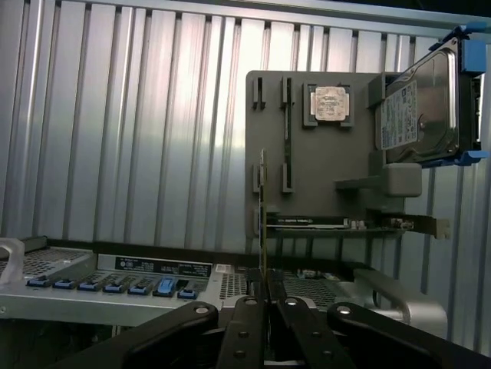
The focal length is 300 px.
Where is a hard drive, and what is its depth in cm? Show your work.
Position in the image: (426, 118)
Edges: (428, 54), (428, 161)
Span in the image = 161 - 54 = 107 px
Real span ≈ 10.2 cm
Distance from the camera = focal length × real span / span in the image = 300 × 10.2 / 107 = 28.6 cm
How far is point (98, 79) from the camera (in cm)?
39.5
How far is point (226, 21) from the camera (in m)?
0.40
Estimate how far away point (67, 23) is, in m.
0.40
